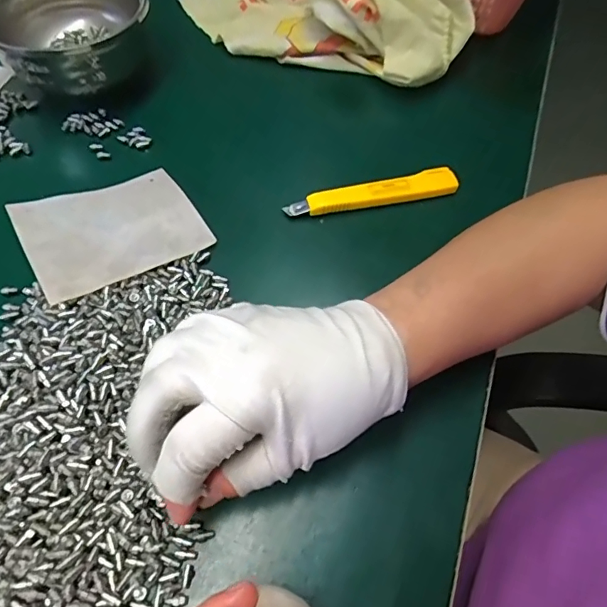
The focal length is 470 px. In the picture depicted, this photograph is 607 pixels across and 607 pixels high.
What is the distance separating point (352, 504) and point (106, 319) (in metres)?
0.17

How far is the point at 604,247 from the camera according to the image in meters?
0.28

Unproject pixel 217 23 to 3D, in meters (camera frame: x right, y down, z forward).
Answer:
(-0.080, -0.261, 0.442)

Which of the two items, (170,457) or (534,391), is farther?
(534,391)

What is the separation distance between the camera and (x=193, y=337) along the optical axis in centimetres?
20.9

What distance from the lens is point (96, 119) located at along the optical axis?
38.2 cm

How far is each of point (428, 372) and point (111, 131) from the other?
30.6cm

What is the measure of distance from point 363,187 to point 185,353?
0.658ft

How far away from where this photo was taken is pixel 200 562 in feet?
0.76

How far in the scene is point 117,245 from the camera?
12.40 inches

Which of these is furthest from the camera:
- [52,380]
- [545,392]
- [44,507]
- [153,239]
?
[545,392]

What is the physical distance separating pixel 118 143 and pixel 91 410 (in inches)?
8.71

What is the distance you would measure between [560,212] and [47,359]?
312 millimetres

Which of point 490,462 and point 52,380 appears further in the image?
point 490,462

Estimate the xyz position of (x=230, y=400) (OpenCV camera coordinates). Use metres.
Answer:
(-0.029, 0.039, 0.189)

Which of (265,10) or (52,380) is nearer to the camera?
(52,380)

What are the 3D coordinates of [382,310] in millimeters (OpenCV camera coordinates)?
(40, 4, 239)

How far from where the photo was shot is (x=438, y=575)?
0.23 metres

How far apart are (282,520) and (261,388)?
0.09m

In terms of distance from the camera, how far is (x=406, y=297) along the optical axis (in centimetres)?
24.6

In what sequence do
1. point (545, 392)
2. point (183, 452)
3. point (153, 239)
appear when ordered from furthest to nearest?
point (545, 392), point (153, 239), point (183, 452)

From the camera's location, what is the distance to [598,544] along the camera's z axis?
211 millimetres

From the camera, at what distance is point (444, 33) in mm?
404
